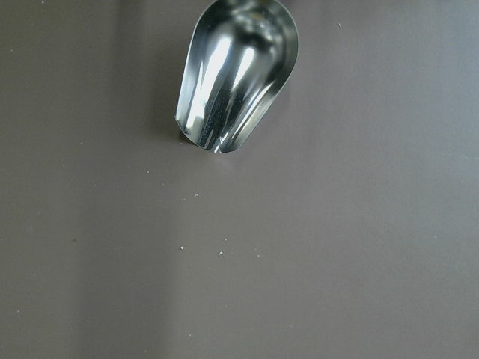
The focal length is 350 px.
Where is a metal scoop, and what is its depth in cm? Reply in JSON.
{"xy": [243, 46], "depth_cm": 32.1}
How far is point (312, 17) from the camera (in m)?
0.35
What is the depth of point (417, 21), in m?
0.36
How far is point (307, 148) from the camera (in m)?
0.35
